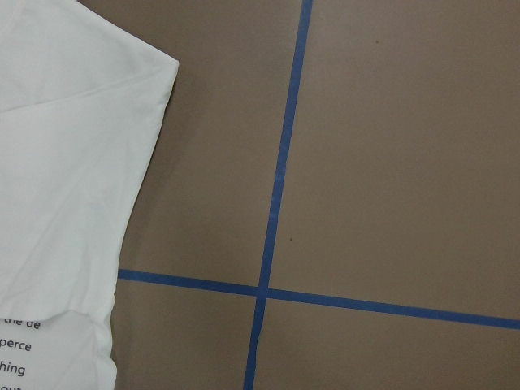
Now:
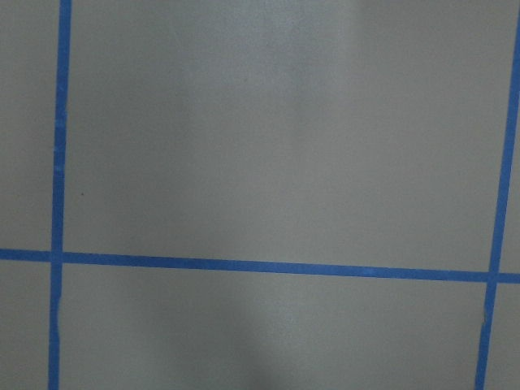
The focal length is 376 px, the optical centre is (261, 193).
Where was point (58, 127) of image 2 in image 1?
[277, 181]
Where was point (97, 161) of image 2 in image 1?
[306, 211]
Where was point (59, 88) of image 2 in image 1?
[282, 148]
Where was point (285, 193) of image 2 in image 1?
[463, 252]
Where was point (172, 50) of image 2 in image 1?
[379, 123]
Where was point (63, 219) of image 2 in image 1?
[272, 260]
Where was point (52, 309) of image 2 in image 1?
[252, 338]
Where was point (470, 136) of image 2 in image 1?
out of view
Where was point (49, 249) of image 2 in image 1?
[257, 285]
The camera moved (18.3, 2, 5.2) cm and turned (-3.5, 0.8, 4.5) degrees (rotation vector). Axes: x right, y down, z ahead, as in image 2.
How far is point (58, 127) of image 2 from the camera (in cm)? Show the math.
Match in image 1: (277, 181)
Lens distortion: small
With the camera's turn undone = (277, 181) rotated by (3.5, -0.8, -4.5) degrees = (270, 157)
Shift in x = 270 − 58 = 212 px
Pixels from centre = 270 − 261 = 9 px
Depth = (focal length × move right − pixels from centre × move ahead) / shift = (376 × 18.3 − 9 × 5.2) / 212 = (6880.8 − 46.8) / 212 = 6834 / 212 = 32.2 cm
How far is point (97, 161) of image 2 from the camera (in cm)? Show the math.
Match in image 1: (306, 211)
Lens distortion: small
With the camera's turn undone = (306, 211) rotated by (3.5, -0.8, -4.5) degrees = (301, 185)
Shift in x = 301 − 97 = 204 px
Pixels from centre = 301 − 261 = 40 px
Depth = (focal length × move right − pixels from centre × move ahead) / shift = (376 × 18.3 − 40 × 5.2) / 204 = (6880.8 − 208) / 204 = 6672.8 / 204 = 32.7 cm
